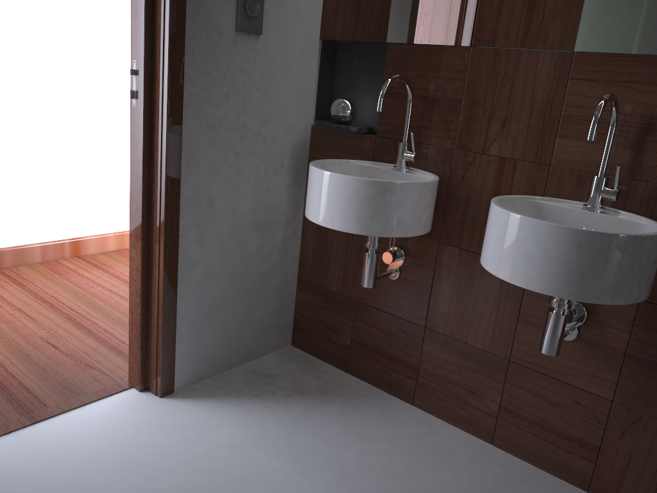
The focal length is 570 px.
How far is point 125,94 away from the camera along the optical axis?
3300 millimetres

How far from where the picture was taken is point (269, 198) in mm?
2159

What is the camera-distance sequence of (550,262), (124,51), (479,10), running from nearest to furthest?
(550,262) → (479,10) → (124,51)

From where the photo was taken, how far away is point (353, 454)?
1807 millimetres

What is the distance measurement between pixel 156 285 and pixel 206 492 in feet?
2.23

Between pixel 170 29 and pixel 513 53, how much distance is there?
1.01m

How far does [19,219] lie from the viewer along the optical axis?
3023 millimetres

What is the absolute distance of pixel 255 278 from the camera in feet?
7.26

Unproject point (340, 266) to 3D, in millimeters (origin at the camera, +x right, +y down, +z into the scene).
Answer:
(47, 77, 2246)

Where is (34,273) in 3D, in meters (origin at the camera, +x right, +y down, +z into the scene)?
(-1.54, 0.14, 2.99)

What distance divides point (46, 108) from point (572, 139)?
2603 millimetres

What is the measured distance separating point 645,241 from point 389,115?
99cm

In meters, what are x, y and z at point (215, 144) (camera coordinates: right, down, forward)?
(-0.38, -0.34, 1.90)

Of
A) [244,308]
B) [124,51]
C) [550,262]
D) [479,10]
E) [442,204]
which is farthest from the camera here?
[124,51]

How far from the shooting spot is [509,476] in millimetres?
1778

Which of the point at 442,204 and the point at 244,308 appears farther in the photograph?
the point at 244,308

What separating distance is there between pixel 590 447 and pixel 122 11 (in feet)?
10.1

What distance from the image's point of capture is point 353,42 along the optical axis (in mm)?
2145

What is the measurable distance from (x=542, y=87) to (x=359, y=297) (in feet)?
3.26

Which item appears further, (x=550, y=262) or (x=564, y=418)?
(x=564, y=418)

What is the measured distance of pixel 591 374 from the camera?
5.51ft

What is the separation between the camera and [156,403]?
1.97 meters

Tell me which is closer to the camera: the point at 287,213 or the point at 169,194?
the point at 169,194
